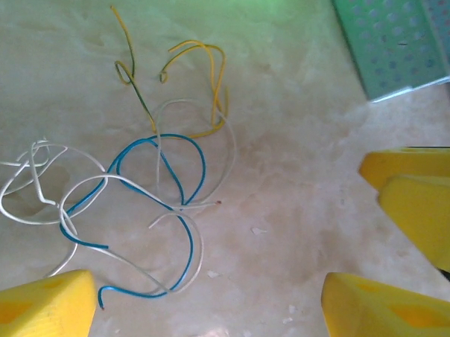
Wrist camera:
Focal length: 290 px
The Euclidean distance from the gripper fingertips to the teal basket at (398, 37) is 340 mm.
